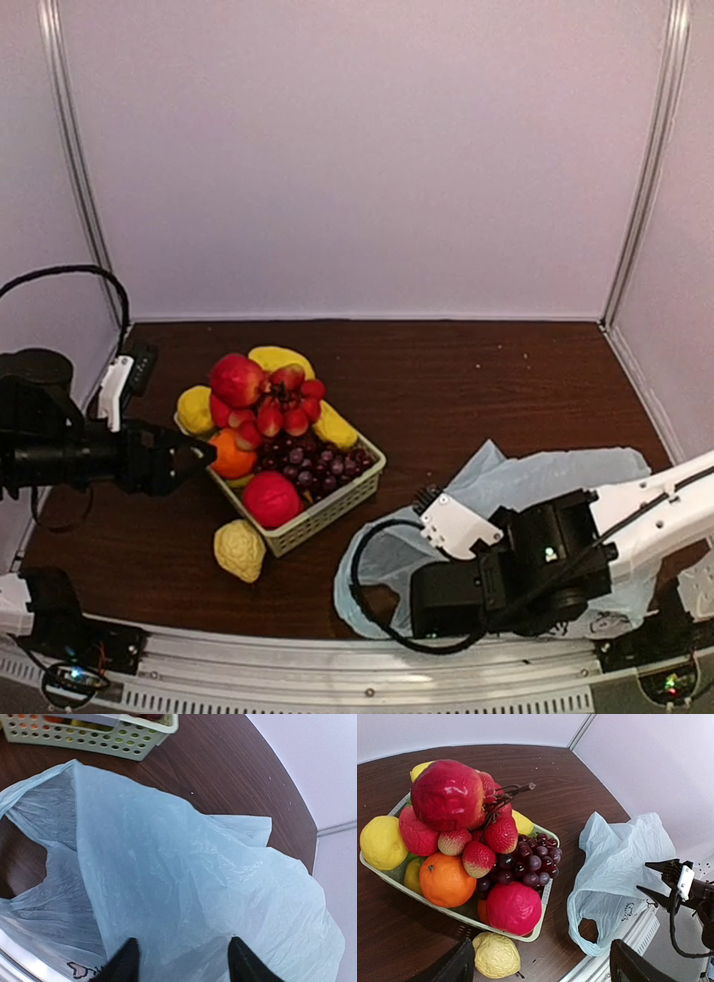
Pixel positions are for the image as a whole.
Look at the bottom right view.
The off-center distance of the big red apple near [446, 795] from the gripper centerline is 7.9cm to the left.
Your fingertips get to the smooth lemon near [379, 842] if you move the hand 19.9cm to the left, 2.8cm up and 9.7cm forward.
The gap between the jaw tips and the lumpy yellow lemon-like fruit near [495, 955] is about 16.8cm.
